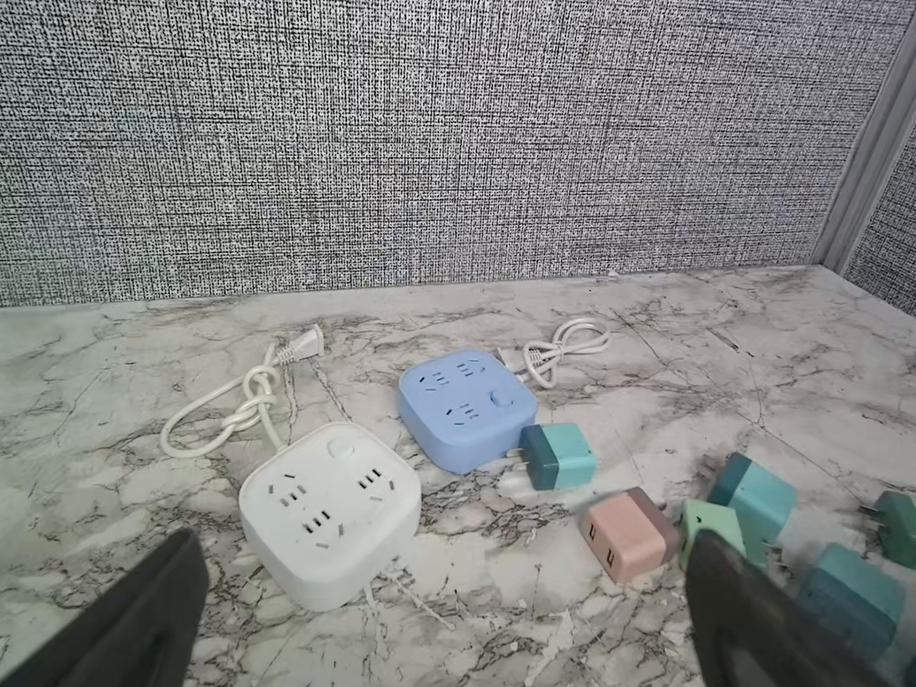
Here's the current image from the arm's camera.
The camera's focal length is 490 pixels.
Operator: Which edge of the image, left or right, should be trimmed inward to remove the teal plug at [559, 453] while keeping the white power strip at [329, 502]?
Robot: right
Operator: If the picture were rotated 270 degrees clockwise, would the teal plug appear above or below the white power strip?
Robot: above
